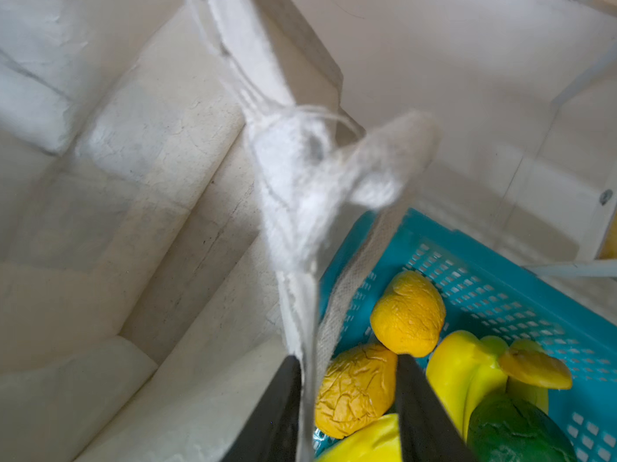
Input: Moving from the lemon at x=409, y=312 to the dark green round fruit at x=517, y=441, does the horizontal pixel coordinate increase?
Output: yes
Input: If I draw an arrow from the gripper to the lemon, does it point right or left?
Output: right
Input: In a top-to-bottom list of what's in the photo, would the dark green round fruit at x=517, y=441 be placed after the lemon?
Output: yes
